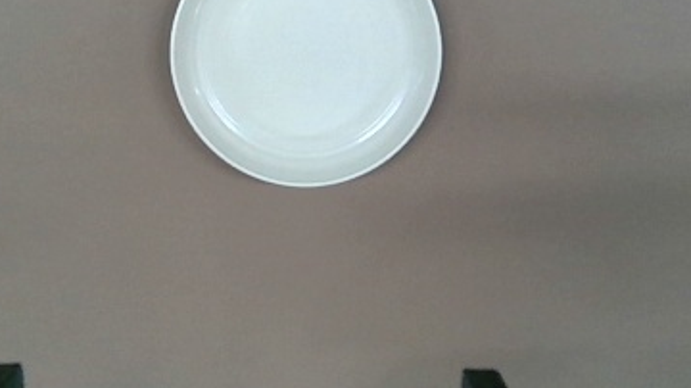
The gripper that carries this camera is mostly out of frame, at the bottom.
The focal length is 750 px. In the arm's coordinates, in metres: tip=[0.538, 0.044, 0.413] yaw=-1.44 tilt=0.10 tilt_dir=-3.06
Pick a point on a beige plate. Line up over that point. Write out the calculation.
Beige plate: pixel (308, 54)
Going straight down, the gripper lands at: (281, 78)
Gap right in the picture ≈ 0.021 m
Gap up in the picture ≈ 0.018 m
Picture right, in the arm's axes = (cos(yaw), sin(yaw)) = (cos(-1.44), sin(-1.44)) = (0.130, -0.991)
Picture up, in the arm's axes = (-sin(yaw), cos(yaw)) = (0.991, 0.130)
Move = gap right × picture right + gap up × picture up = 0.021 × (0.130, -0.991) + 0.018 × (0.991, 0.130) = (0.021, -0.018) m
Target = tip + move = (0.538, 0.044) + (0.021, -0.018) = (0.559, 0.026) m
Length of the move = √(0.021² + (-0.018)²) = 0.028 m
Lined up to begin with (within 0.02 m)? 0.028 ≥ 0.02, so no
